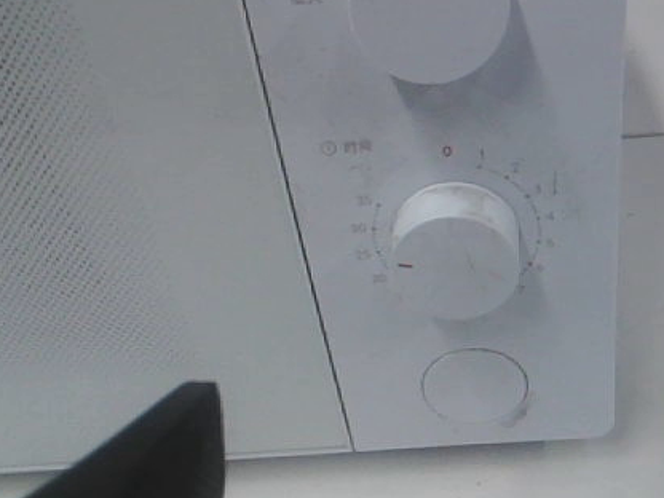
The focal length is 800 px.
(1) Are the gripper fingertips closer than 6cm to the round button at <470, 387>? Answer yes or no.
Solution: No.
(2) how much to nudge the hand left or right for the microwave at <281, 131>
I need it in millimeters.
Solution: 43 left
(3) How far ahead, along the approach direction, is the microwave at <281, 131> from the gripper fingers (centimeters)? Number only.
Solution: 11.1
